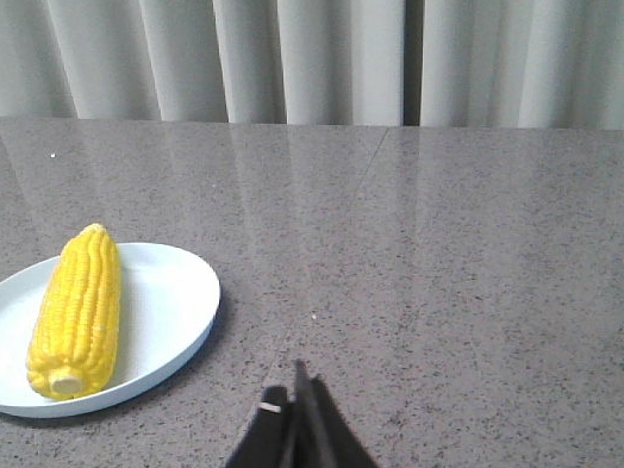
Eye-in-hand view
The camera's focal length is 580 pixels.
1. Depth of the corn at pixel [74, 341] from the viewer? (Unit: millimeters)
Around 349 mm.
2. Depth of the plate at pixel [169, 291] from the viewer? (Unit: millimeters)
Around 457 mm.
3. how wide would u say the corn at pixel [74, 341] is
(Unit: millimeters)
Around 51 mm.
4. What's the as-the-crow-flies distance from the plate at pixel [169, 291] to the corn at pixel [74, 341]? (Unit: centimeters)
Around 11.6 cm.
